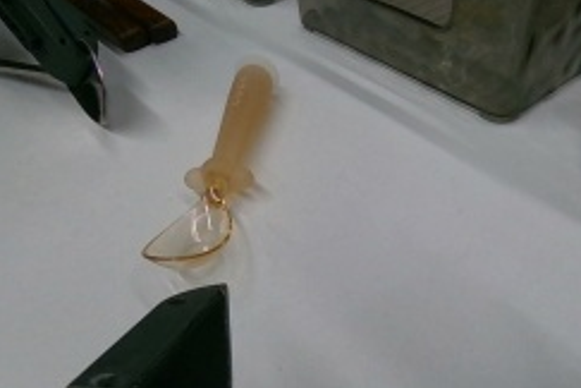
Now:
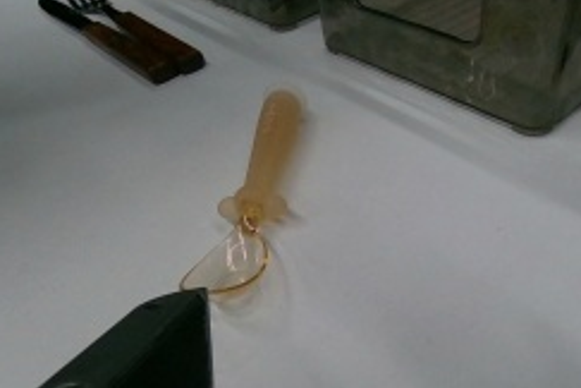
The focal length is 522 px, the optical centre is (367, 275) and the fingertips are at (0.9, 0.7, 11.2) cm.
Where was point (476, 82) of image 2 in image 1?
[448, 67]
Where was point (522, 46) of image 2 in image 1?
[493, 34]
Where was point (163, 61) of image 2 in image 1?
[135, 28]
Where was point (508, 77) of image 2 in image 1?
[478, 64]
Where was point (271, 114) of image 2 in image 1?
[242, 88]
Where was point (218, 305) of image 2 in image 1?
[181, 273]
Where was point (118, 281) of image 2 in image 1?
[80, 247]
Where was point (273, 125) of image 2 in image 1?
[244, 99]
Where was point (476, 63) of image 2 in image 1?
[449, 48]
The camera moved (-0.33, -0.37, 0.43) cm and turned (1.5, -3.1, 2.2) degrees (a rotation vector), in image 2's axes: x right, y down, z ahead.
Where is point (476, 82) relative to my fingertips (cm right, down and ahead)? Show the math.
Match in image 1: (448, 67)
Lens distortion: small
Corrected for the turn = (448, 67) rotated by (-1.5, 3.1, -2.2) degrees = (468, 77)
Disparity in x = 468 - 476 = -8 px, too small to triangulate
Depth ≈ 23.0 cm
Right of the camera = (x - centre x) * depth / focal length = (476 - 367) * 23.0 / 522 = 4.8 cm
Down from the camera = (y - centre y) * depth / focal length = (82 - 275) * 23.0 / 522 = -8.5 cm
Offset = (right, down, depth) - fingertips = (4.8, -8.5, 23.0) - (0.9, 0.7, 11.2) = (3.9, -9.2, 11.8) cm
Between the fingers? no
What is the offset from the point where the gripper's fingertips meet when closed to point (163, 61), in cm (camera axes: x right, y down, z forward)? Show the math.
Match in image 1: (135, 28)
Lens distortion: small
Corrected for the turn = (135, 28) rotated by (-1.5, 3.1, -2.2) degrees = (162, 58)
Disparity in y = 58 - 61 = -3 px, too small to triangulate
Depth ≈ 29.2 cm
Right of the camera ≈ -11.5 cm
Down from the camera ≈ -12.1 cm
Offset = (right, down, depth) - fingertips = (-11.5, -12.1, 29.2) - (0.9, 0.7, 11.2) = (-12.4, -12.8, 18.0) cm
Between the fingers? no
